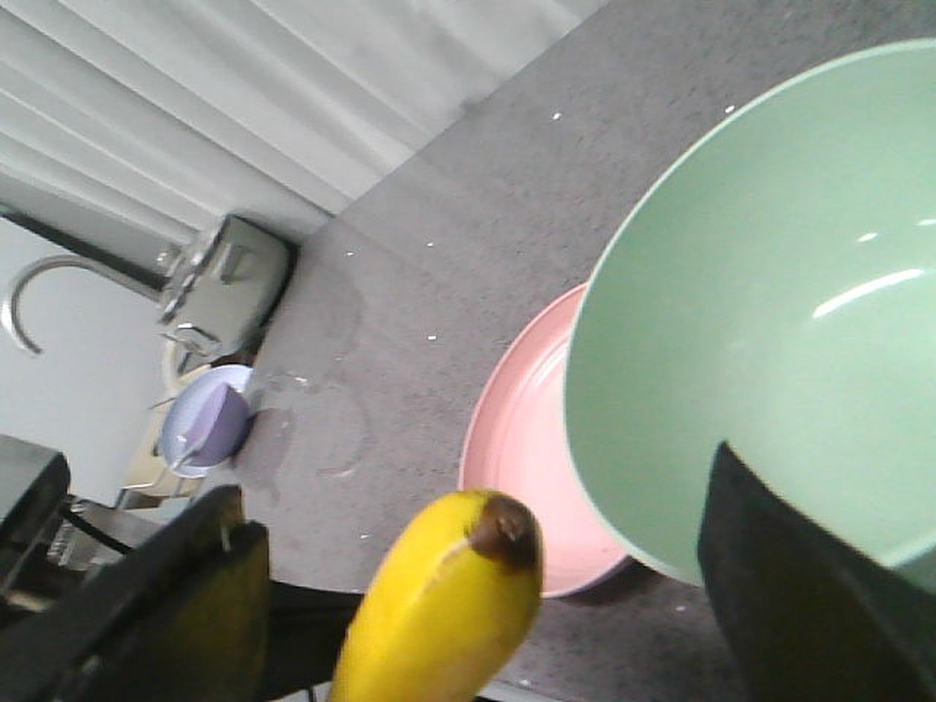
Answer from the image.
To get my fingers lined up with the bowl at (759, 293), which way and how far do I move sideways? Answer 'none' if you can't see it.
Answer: right by 12.9 centimetres
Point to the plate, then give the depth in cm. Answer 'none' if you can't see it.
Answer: (521, 438), 47.9 centimetres
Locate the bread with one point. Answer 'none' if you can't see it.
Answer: none
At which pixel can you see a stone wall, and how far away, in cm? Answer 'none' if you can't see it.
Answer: none
